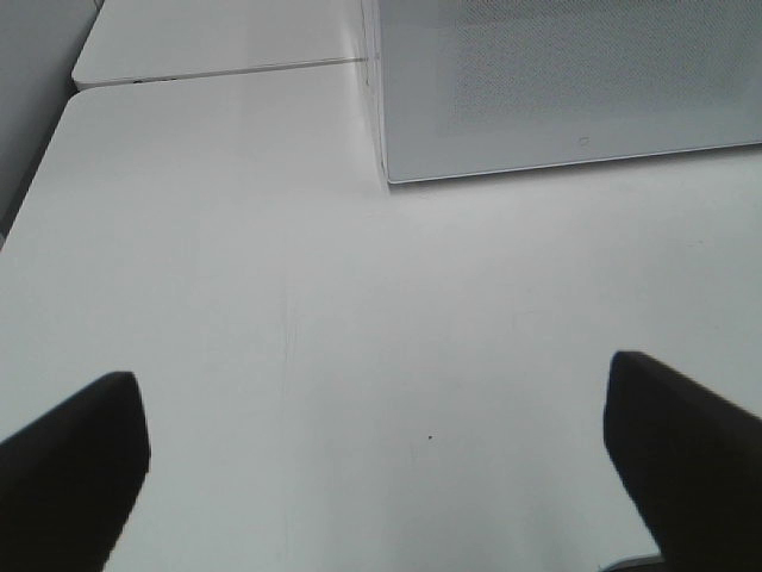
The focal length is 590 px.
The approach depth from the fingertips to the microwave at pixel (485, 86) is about 37.5 centimetres.
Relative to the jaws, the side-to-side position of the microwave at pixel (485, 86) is 8.8 centimetres to the right.
